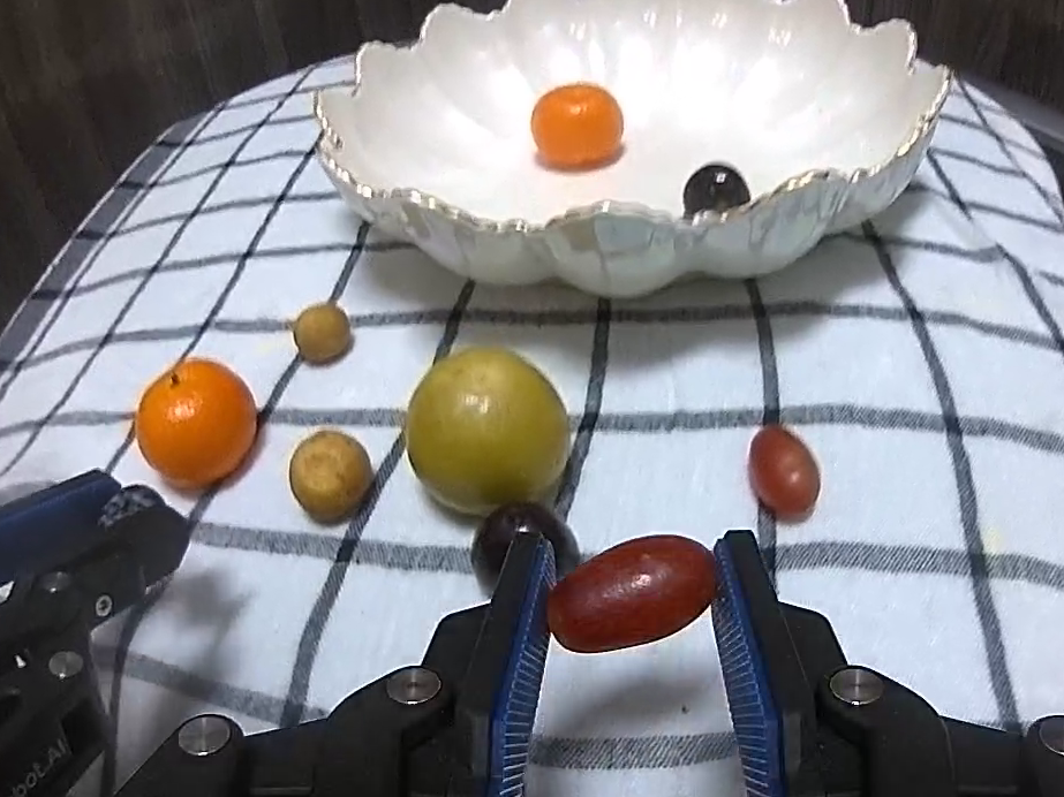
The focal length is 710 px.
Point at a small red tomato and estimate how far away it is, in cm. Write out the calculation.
Position in the image: (784, 473)
Endpoints: (757, 497), (806, 448)
Size in pixels = √((806 - 757)² + (497 - 448)²) = 69 px
Real size ≈ 2.0 cm
Distance = focal length · real size / size in pixels = 710 · 2.0 / 69 = 20.6 cm
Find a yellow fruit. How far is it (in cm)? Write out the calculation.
Position in the image: (483, 427)
Endpoints: (408, 450), (563, 406)
Size in pixels = √((563 - 408)² + (450 - 406)²) = 161 px
Real size ≈ 4.6 cm
Distance = focal length · real size / size in pixels = 710 · 4.6 / 161 = 20.3 cm
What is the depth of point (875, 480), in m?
0.21
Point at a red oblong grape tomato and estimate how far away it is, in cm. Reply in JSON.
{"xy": [631, 593], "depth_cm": 10.7}
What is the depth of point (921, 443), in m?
0.22
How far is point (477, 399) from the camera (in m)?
0.19
